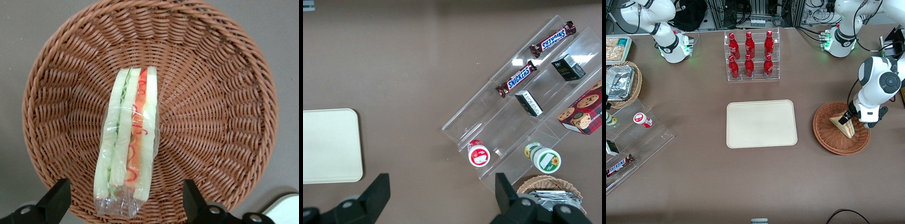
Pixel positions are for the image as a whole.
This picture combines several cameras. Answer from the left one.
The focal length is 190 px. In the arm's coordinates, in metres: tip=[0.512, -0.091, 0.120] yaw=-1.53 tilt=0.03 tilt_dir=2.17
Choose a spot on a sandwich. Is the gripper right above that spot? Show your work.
Sandwich: at (129, 143)
Where the gripper would land: (128, 182)
Offset right in the image ≈ 0.001 m
Offset up in the image ≈ 0.029 m
Image right, in the arm's axes = (cos(yaw), sin(yaw)) = (cos(-1.53), sin(-1.53)) = (0.041, -0.999)
Image up, in the arm's axes = (-sin(yaw), cos(yaw)) = (0.999, 0.041)
Move = offset right × image right + offset up × image up = 0.001 × (0.041, -0.999) + 0.029 × (0.999, 0.041) = (0.029, 0.000) m
New position = tip + move = (0.512, -0.091) + (0.029, 0.000) = (0.541, -0.091) m
Length of the move = √(0.029² + 0.000²) = 0.029 m
Lined up (within 0.02 m)? 0.029 ≥ 0.02, so no
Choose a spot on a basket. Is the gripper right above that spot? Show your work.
Basket: at (215, 123)
Where the gripper would land: (128, 182)
Offset right in the image ≈ 0.110 m
Offset up in the image ≈ 0.030 m
Image right, in the arm's axes = (cos(yaw), sin(yaw)) = (cos(-1.53), sin(-1.53)) = (0.041, -0.999)
Image up, in the arm's axes = (-sin(yaw), cos(yaw)) = (0.999, 0.041)
Move = offset right × image right + offset up × image up = 0.110 × (0.041, -0.999) + 0.030 × (0.999, 0.041) = (0.034, -0.109) m
New position = tip + move = (0.512, -0.091) + (0.034, -0.109) = (0.546, -0.200) m
Length of the move = √(0.034² + (-0.109)²) = 0.114 m
Lined up (within 0.02 m)? 0.114 ≥ 0.02, so no
